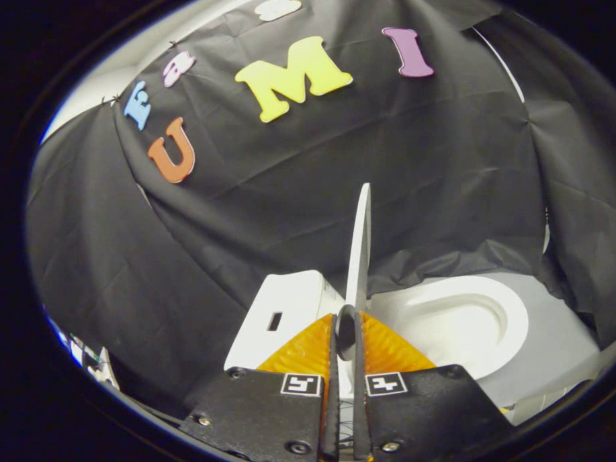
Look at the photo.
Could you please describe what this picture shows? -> A two-jawed gripper with orange pads points toward a white toilet-like fixture and a white stool-like object, in front of black fabric decorated with colorful letters.
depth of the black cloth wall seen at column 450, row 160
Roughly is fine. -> 75 centimetres
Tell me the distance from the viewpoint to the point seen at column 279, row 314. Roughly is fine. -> 47 centimetres
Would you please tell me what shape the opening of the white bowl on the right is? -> The opening of the white bowl is roughly oval.
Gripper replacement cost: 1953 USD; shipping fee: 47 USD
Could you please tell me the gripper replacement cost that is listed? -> The listed gripper replacement cost is 1953 USD.
